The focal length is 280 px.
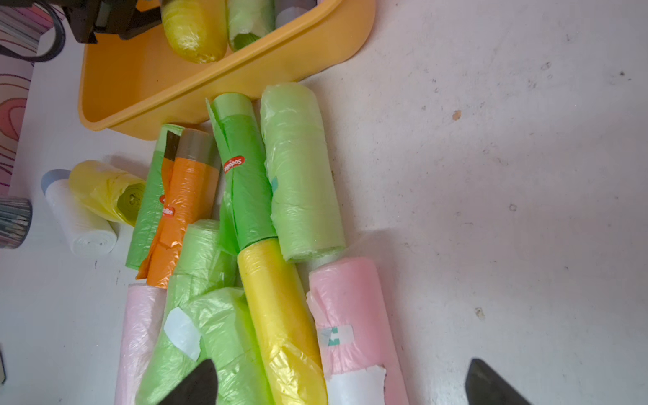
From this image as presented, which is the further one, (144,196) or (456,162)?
(144,196)

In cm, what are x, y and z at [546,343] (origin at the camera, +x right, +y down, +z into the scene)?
(13.8, 8.2, 16.3)

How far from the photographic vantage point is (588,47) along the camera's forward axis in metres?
0.18

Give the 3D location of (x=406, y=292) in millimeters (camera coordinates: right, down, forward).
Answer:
(63, 64, 207)

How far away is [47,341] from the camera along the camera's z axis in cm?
41.8

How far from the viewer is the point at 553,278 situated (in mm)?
168

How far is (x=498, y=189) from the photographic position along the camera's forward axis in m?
0.19

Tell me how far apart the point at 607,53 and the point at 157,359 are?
1.316ft

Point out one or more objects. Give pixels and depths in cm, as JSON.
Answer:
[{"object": "green roll", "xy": [248, 7], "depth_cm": 27.0}, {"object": "white roll", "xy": [78, 220], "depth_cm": 36.8}, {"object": "pink roll", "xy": [357, 334], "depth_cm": 17.7}]

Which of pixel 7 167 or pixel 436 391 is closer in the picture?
pixel 436 391

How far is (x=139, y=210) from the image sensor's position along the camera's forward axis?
0.32 m

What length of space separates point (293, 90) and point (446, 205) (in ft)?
0.49

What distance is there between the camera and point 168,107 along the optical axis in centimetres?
29.8

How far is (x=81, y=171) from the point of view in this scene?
14.92 inches

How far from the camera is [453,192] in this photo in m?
0.21

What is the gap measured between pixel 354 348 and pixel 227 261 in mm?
143

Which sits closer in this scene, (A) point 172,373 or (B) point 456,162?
(B) point 456,162

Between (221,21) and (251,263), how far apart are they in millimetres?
204
